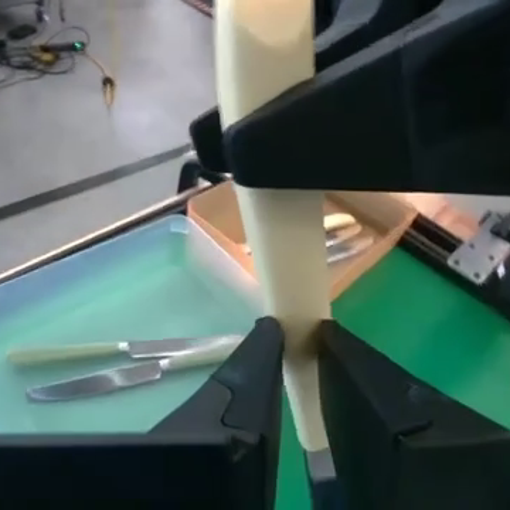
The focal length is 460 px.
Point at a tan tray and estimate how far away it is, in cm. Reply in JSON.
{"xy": [384, 213], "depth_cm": 64.1}
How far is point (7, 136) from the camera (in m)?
2.120
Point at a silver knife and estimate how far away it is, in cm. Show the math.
Location: (163, 347)
Edges: (7, 357), (217, 344)
Size in pixels = √((217 − 7)² + (357 − 344)²) = 210 px
True size ≈ 19.1 cm
Depth = focal length × true size ÷ size in pixels = 460 × 19.1 ÷ 210 = 41.8 cm
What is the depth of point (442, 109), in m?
0.085
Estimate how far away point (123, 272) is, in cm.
49.6
